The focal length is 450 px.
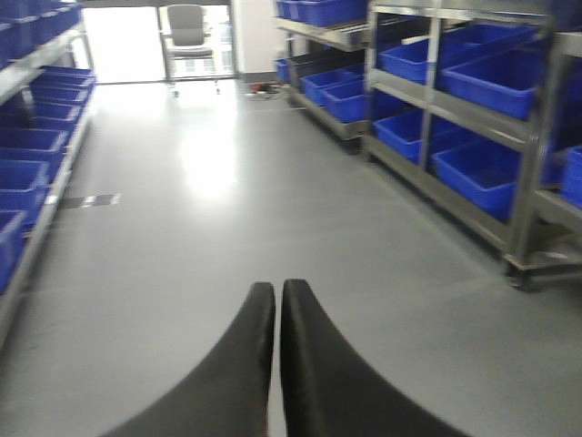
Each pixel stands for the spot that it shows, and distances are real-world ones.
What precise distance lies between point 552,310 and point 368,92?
165.2cm

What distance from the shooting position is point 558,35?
123.9 centimetres

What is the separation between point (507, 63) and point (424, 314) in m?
1.08

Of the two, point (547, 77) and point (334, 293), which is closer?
point (547, 77)

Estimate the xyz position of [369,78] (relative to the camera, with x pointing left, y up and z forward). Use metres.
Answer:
(-0.535, 0.724, 2.708)

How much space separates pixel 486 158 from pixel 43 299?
1.96 metres

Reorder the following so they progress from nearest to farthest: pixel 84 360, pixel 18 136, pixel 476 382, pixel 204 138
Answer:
1. pixel 476 382
2. pixel 84 360
3. pixel 18 136
4. pixel 204 138

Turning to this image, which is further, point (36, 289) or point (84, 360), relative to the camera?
point (36, 289)

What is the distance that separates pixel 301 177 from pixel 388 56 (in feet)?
2.69

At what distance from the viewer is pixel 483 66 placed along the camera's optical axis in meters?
1.81

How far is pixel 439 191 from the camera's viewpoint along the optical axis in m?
2.12

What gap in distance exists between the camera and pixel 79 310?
1.59m

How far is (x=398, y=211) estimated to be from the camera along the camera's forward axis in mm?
2221

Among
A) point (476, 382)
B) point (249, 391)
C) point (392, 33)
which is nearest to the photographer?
point (249, 391)

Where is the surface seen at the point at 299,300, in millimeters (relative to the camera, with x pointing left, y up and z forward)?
(-4, -24, 105)

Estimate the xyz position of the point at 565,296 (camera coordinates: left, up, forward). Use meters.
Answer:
(-1.006, -0.342, 1.602)

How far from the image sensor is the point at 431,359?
4.436 ft

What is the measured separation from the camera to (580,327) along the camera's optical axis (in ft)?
4.79

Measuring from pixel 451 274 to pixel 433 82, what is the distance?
865 mm

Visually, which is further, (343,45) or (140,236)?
(343,45)

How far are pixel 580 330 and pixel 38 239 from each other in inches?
74.07

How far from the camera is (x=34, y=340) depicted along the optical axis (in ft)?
4.79

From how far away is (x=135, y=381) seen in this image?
130.1cm
